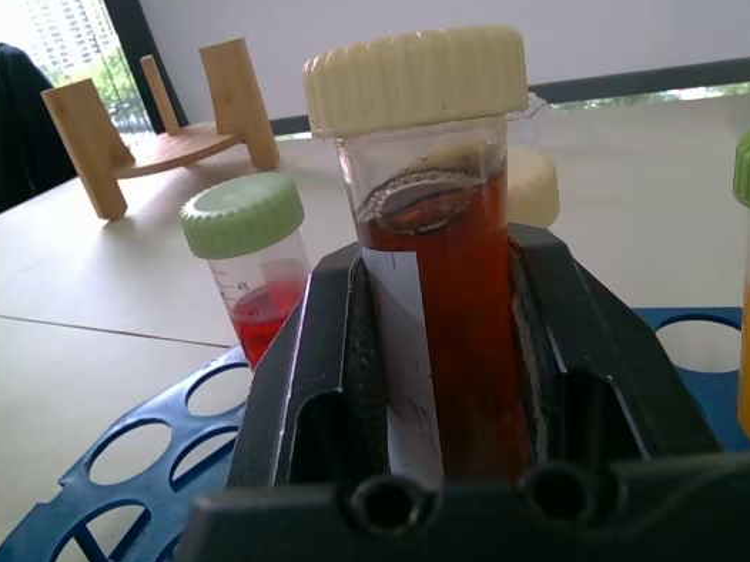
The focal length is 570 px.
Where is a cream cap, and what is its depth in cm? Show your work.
Location: (422, 77)
Edges: (305, 94), (524, 64)
Size in the image = sqrt((524 - 305)^2 + (94 - 64)^2) = 221 px
True size ≈ 3.0 cm
Distance from the camera = focal length * true size / size in the image = 570 * 3.0 / 221 = 7.7 cm
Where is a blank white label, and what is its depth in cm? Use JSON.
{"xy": [414, 441], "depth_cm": 8.8}
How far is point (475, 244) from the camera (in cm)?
7.8
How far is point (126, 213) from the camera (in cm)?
58.3
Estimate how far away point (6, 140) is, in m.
0.969
